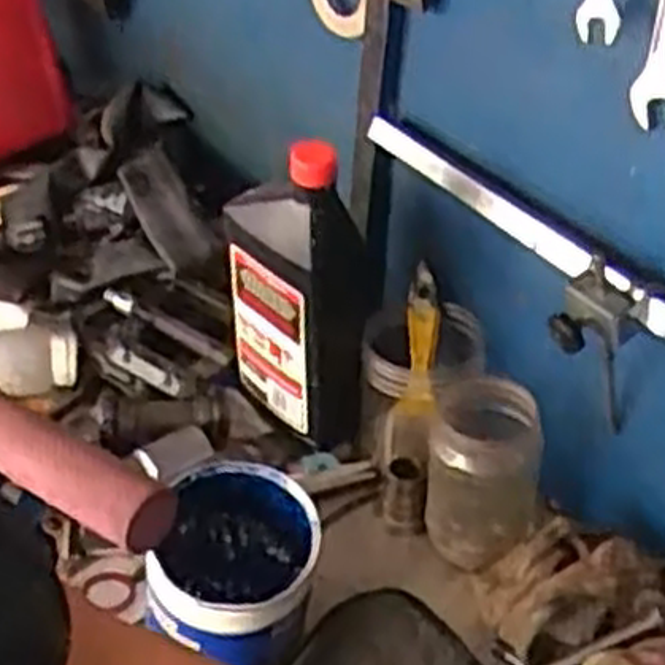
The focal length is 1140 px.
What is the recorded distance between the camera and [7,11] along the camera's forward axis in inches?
45.21

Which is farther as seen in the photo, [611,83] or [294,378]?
[294,378]

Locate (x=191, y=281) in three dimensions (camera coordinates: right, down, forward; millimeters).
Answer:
(-118, -43, 961)

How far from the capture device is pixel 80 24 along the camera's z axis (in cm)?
120.3

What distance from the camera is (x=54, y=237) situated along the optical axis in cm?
100.7

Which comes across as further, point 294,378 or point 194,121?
point 194,121

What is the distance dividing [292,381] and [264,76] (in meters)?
0.277

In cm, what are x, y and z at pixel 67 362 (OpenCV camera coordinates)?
(-21.0, 2.3, 91.8)

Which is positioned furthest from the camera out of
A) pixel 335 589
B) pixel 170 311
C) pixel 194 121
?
pixel 194 121

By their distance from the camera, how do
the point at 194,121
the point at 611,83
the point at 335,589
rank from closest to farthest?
the point at 611,83
the point at 335,589
the point at 194,121

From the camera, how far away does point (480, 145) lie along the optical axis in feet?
2.538

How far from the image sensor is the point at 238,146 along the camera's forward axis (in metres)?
1.038

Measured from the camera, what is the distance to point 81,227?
101.2 cm

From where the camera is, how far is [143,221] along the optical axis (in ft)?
3.240

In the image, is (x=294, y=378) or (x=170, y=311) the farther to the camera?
(x=170, y=311)

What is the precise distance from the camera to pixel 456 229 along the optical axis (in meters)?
0.789

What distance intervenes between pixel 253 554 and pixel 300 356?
15.6cm

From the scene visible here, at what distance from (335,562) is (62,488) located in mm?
336

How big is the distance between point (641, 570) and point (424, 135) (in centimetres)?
33.2

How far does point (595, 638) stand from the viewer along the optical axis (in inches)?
27.50

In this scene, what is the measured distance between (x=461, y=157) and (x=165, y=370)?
11.28 inches

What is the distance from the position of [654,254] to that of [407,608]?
0.279 m

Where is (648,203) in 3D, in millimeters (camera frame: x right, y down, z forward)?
(188, -76, 667)
